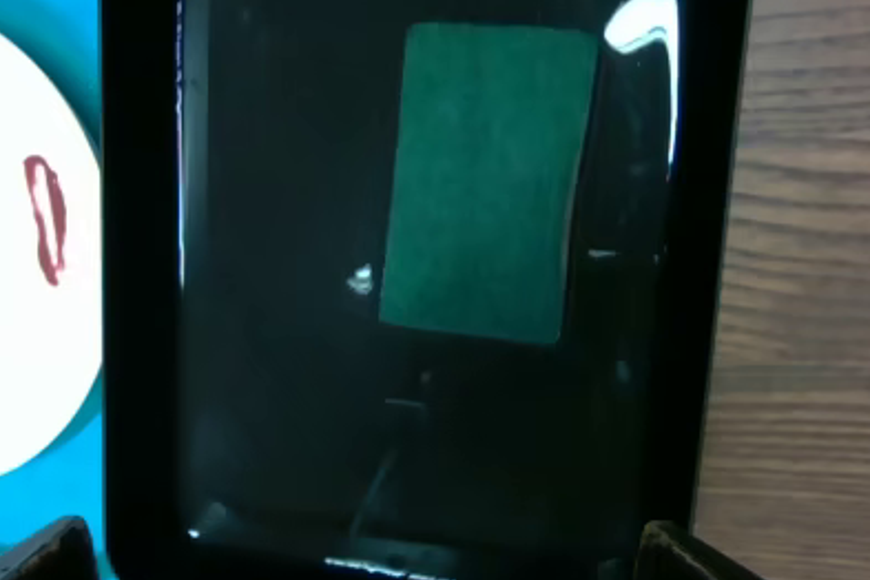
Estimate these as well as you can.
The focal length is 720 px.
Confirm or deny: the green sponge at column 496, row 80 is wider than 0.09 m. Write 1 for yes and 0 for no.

0

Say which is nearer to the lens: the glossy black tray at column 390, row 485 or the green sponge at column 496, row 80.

The green sponge

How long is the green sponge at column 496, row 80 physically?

0.090 m

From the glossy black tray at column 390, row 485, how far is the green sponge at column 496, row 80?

0.145 m

